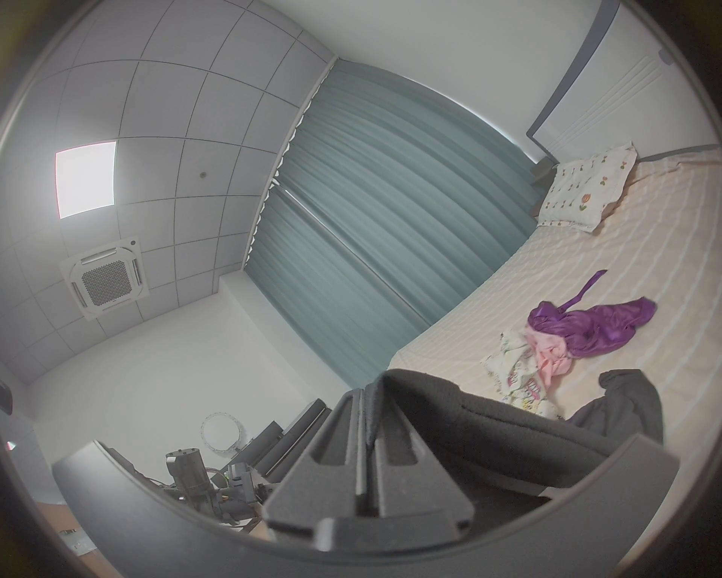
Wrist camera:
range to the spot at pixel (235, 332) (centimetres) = 267.9
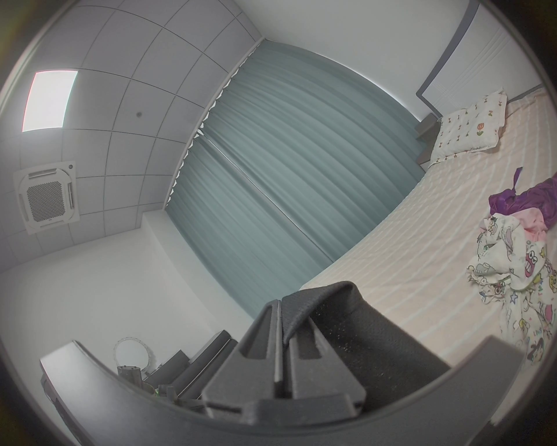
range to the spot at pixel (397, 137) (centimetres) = 108.1
